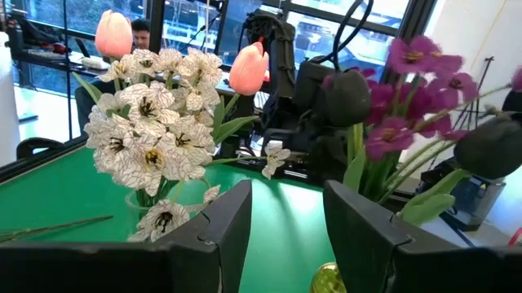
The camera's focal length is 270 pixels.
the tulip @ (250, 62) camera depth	247 millimeters
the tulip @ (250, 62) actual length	49 millimeters
